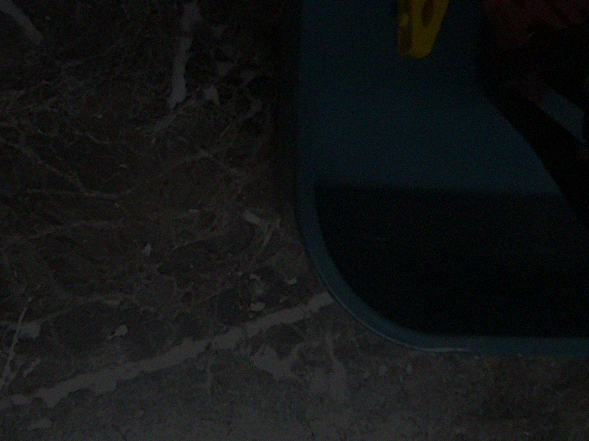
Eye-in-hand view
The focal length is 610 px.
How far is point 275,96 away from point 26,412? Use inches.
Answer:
approx. 5.9 in
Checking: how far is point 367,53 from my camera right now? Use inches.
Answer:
approx. 9.8 in
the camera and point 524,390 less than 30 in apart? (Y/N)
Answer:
Y
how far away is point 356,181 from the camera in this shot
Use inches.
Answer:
approx. 9.9 in
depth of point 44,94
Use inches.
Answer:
approx. 8.5 in
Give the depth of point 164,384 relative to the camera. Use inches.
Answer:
approx. 9.5 in
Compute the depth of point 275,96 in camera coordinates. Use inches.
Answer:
approx. 9.5 in
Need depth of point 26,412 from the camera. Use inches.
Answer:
approx. 8.9 in
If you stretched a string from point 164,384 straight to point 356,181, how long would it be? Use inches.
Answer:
approx. 4.2 in
